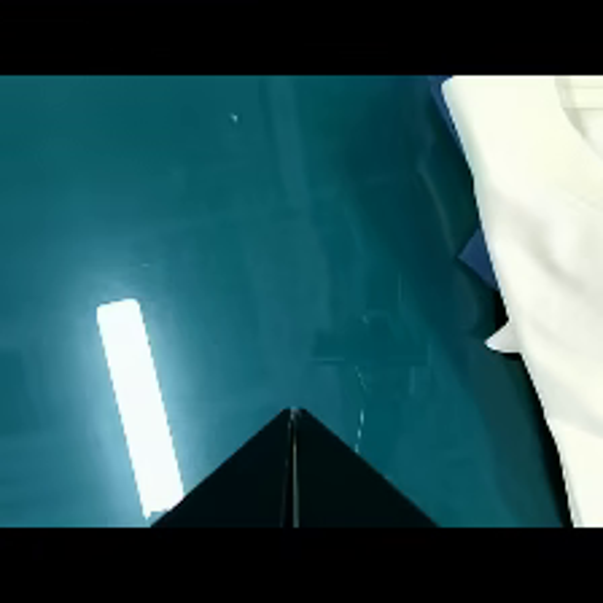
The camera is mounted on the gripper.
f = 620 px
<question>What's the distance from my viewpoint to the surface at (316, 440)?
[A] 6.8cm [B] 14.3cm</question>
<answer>[B]</answer>
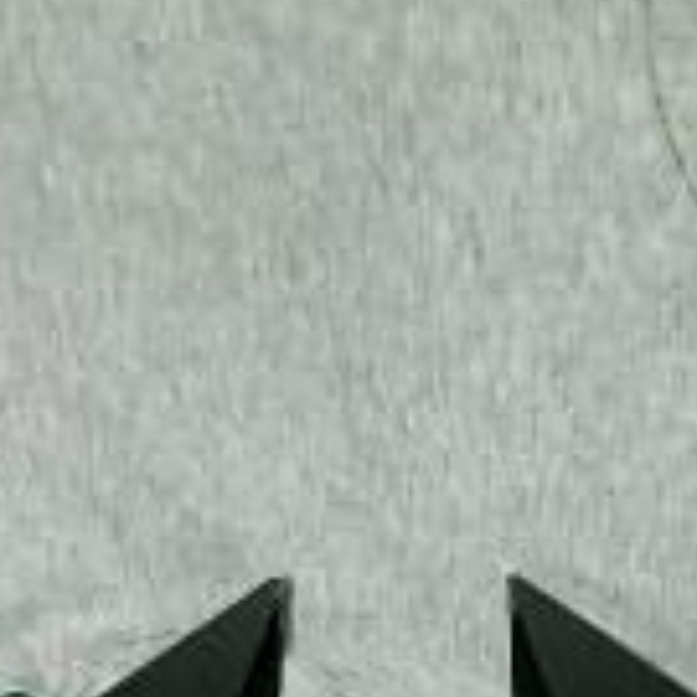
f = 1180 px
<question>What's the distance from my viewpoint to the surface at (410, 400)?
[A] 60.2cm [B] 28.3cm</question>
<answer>[B]</answer>
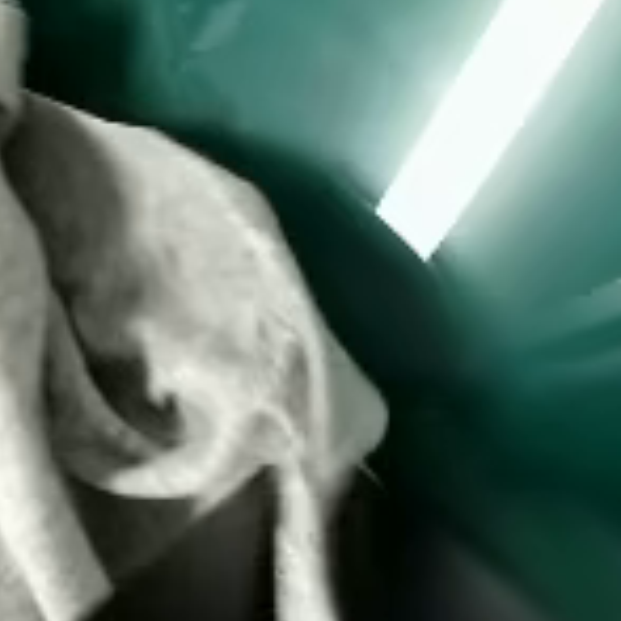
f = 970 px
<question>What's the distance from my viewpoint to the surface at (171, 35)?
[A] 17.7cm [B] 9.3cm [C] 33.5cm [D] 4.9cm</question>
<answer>[A]</answer>
